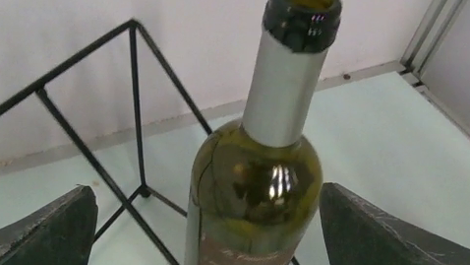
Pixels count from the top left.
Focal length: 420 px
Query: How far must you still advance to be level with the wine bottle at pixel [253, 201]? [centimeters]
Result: 3.1 cm.
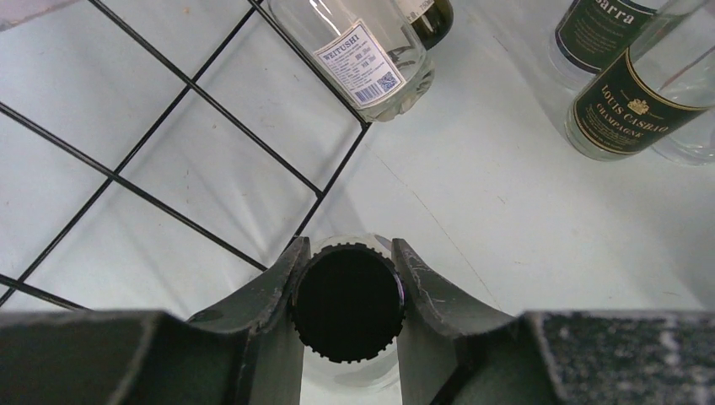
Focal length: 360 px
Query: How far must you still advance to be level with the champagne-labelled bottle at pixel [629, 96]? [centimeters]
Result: 16.9 cm.
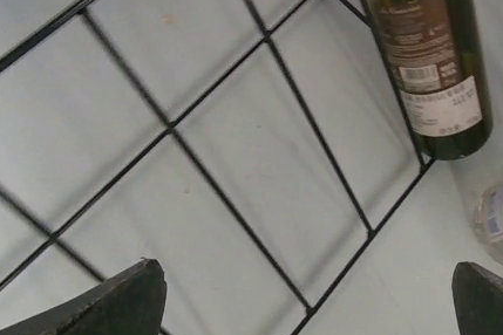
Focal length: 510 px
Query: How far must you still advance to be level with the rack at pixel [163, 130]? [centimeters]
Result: 25.8 cm.
